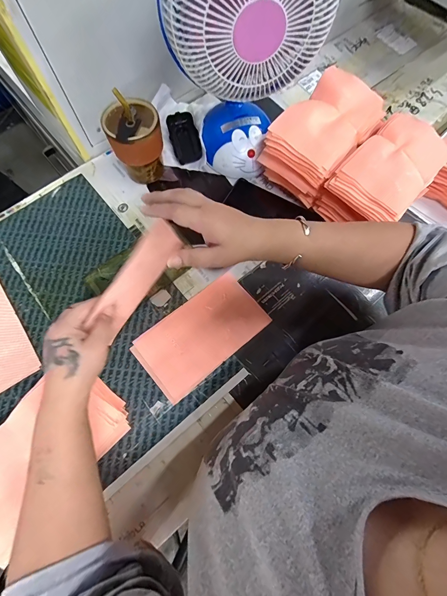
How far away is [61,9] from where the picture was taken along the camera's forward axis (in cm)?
46.5

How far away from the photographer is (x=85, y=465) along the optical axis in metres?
0.281

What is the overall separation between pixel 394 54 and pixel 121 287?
97.4cm

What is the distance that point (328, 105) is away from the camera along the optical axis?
1.507 ft

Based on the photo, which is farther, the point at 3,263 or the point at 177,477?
the point at 3,263

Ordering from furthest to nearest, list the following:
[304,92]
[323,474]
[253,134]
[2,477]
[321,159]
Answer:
[304,92] → [253,134] → [321,159] → [2,477] → [323,474]

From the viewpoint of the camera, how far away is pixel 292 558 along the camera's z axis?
7.31 inches

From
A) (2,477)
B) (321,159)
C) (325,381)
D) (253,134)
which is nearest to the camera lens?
(325,381)

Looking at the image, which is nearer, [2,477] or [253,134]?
[2,477]

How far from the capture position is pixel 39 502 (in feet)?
0.824

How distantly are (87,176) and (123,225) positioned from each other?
5.28 inches

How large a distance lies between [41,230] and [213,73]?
0.377 m

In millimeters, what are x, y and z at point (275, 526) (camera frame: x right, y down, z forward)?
(37, 164, 204)

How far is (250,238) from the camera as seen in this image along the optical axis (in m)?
0.324

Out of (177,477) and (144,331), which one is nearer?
(177,477)

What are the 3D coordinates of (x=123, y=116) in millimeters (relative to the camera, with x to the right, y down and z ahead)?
(-157, -284, 445)

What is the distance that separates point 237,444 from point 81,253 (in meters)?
0.397

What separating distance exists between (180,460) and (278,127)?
520 mm

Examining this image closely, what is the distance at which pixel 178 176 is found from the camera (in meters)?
0.546

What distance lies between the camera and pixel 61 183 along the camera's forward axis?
0.537m

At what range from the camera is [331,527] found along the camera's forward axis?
194 millimetres

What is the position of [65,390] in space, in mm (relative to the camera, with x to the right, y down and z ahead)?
(-159, 92, 285)

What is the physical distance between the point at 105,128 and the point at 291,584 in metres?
0.552
